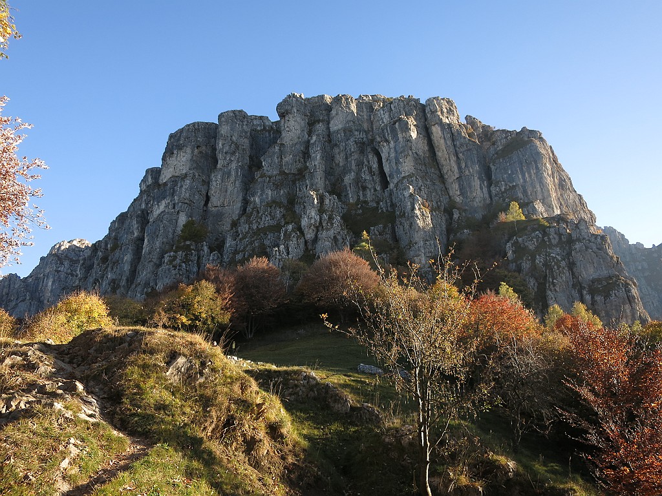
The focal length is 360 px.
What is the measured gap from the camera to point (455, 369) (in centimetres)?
1296

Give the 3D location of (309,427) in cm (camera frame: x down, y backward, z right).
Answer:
(750, -1492, -91)

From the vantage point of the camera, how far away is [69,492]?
7.39m

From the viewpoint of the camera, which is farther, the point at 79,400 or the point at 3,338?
the point at 3,338

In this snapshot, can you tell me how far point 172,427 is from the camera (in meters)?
10.7

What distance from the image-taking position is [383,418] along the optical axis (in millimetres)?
15602

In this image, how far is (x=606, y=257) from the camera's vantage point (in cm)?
6931

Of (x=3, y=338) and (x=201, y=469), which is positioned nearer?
(x=201, y=469)

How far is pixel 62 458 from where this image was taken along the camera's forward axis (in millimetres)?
7910

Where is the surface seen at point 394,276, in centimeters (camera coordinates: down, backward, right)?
(99, -1262, 223)

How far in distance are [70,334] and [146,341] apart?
12.8 m

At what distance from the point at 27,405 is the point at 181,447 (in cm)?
401

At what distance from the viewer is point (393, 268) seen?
13367mm

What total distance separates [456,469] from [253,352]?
94.6 feet

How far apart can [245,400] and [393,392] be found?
9.45 metres

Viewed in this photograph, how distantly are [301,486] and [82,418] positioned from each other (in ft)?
22.5

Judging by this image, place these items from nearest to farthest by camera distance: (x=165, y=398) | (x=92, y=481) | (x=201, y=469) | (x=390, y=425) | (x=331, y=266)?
(x=92, y=481) → (x=201, y=469) → (x=165, y=398) → (x=390, y=425) → (x=331, y=266)

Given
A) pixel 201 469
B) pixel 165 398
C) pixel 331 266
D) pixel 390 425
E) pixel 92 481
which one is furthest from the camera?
pixel 331 266

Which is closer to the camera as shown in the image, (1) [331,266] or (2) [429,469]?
(2) [429,469]

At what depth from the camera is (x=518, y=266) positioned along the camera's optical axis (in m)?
73.4

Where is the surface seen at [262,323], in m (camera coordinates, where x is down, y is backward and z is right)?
(11.15, -52.84, -10.19)

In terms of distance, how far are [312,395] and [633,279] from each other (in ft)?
271

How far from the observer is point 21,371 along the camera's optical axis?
10883mm
